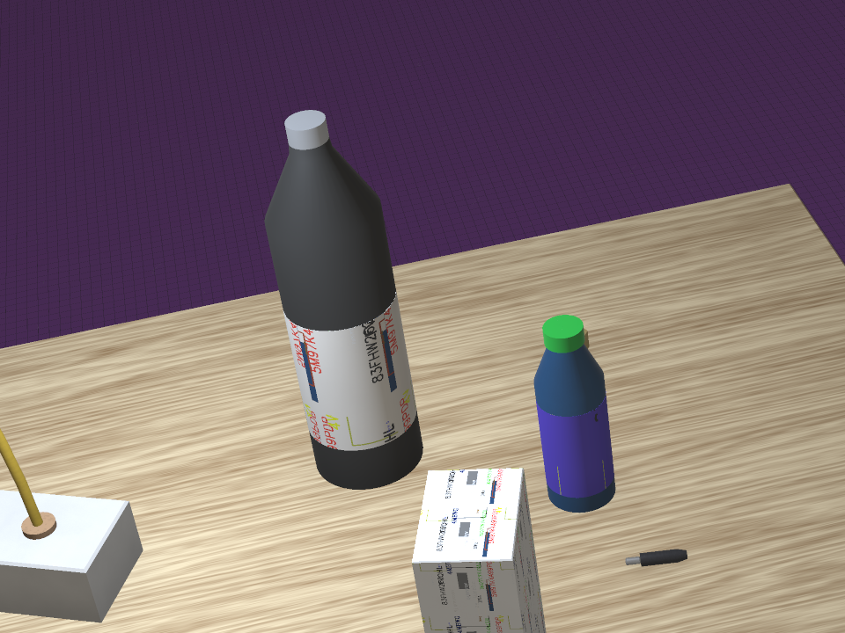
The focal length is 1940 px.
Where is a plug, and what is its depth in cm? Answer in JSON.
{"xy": [657, 557], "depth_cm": 141.7}
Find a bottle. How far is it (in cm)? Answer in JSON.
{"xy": [573, 419], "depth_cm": 143.2}
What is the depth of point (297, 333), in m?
1.471
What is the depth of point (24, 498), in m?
1.451
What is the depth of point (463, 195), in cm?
370.1
